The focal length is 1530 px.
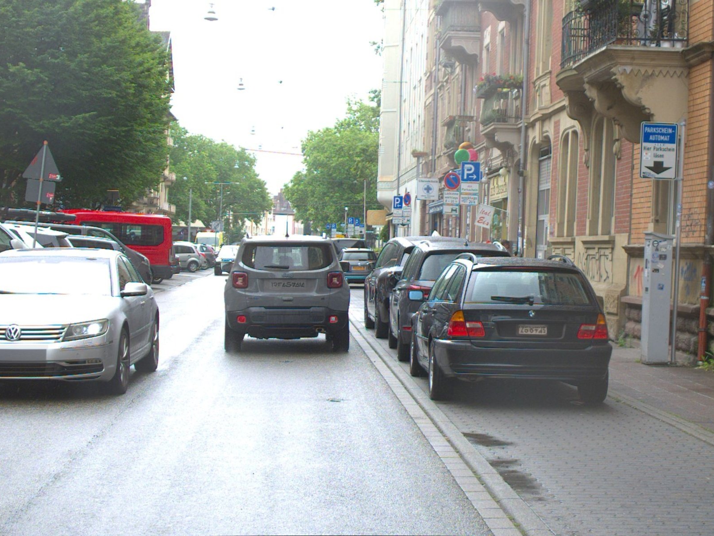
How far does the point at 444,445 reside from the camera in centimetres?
1166

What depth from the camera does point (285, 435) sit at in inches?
472

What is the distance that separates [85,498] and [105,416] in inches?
160

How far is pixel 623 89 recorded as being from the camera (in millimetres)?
22805

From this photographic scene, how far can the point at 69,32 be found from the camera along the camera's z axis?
52.8m

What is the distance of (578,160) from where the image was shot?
31.6 meters

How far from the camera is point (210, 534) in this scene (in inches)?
316

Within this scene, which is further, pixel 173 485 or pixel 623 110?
pixel 623 110

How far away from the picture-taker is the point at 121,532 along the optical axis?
803 centimetres

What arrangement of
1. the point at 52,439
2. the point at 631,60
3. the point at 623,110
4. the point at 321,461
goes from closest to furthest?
the point at 321,461, the point at 52,439, the point at 631,60, the point at 623,110

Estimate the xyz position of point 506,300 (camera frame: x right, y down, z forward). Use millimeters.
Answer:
(1408, 309, 14426)

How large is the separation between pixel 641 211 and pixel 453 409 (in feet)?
36.2

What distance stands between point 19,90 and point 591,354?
41412 mm

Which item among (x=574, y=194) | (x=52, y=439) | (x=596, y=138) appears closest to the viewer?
(x=52, y=439)

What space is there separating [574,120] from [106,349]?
18839mm

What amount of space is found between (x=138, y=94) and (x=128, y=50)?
8.25 feet

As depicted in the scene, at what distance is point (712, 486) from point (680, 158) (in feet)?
35.2

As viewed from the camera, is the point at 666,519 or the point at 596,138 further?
the point at 596,138

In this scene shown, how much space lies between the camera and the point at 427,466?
10.5 m

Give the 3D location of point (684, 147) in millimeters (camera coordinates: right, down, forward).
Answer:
(4315, -1578, 20212)

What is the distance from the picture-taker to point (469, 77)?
171 feet

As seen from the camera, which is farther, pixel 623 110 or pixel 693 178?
pixel 623 110

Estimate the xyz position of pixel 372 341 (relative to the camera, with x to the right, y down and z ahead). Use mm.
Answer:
(243, 1135, 23859)
